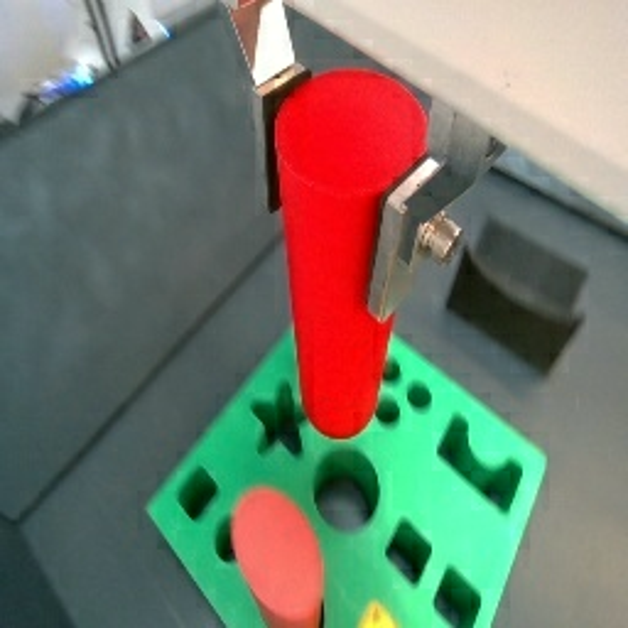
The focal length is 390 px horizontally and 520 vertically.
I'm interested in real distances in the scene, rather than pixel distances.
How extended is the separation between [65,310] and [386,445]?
310 millimetres

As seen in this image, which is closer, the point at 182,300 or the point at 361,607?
the point at 361,607

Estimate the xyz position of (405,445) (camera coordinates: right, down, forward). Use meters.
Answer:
(0.083, 0.080, 0.320)

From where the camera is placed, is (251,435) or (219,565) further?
(251,435)

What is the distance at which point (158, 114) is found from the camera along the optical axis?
41.5 cm

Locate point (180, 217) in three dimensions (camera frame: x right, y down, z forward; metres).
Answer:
(-0.141, -0.083, 0.427)

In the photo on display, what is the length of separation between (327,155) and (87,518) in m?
0.346

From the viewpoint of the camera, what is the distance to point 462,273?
1.351ft

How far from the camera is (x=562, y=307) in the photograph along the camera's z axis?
442 millimetres

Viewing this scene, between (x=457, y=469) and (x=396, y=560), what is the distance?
8.3cm

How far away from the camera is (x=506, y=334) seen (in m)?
0.416

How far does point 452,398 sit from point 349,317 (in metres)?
0.226

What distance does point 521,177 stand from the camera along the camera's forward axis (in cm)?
54.9

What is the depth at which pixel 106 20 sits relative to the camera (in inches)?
20.72

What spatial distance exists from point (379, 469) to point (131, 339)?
10.46 inches

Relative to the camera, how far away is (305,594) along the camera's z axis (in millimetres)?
177

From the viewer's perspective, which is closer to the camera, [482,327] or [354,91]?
[354,91]

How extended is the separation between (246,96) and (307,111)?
389 mm

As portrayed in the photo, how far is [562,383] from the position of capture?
40.3cm

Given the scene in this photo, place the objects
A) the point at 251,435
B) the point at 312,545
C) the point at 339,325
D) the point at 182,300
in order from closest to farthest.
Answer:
the point at 339,325 → the point at 312,545 → the point at 251,435 → the point at 182,300

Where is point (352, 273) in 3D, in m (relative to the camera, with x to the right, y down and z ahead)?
(0.016, -0.011, 0.136)

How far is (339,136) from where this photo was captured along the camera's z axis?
12.4cm

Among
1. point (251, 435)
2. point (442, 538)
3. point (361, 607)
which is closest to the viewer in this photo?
point (361, 607)
